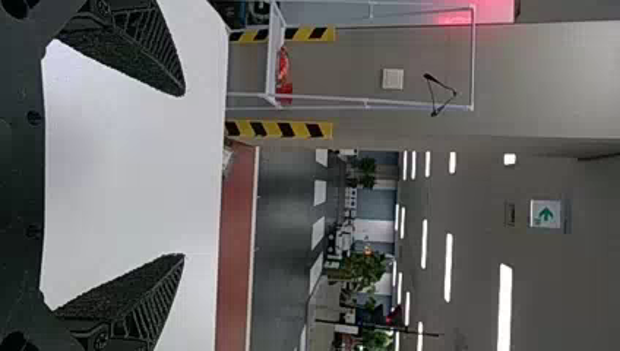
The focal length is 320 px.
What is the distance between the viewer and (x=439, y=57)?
6.261 ft

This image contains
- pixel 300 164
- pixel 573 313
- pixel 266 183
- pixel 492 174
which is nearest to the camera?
pixel 573 313

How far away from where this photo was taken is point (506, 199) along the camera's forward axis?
12.126 feet

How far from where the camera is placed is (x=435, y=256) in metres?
6.986

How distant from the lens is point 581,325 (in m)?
2.358

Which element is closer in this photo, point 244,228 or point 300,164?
point 244,228

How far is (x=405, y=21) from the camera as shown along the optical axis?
1941 millimetres

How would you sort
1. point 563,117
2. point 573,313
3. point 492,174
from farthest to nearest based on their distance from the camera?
point 492,174, point 573,313, point 563,117

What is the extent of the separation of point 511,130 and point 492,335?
3268 millimetres

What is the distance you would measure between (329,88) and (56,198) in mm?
1903

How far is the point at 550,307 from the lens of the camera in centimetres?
274.1

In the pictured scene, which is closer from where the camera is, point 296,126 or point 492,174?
point 296,126

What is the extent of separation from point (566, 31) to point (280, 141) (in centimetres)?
186.5

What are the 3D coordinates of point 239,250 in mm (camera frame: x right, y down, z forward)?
(-628, 678, 2797)

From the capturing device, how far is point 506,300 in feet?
11.440

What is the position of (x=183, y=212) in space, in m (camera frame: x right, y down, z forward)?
(-0.150, 0.046, 0.375)

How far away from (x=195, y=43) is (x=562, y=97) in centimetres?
211.9

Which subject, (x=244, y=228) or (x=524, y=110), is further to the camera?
(x=244, y=228)

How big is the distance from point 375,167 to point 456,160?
21.796ft

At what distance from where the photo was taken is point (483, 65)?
186.5cm

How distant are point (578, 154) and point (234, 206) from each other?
2595 mm

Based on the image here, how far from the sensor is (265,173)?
338.3 centimetres

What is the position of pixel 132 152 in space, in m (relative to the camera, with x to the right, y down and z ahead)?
(-0.163, -0.020, 0.289)
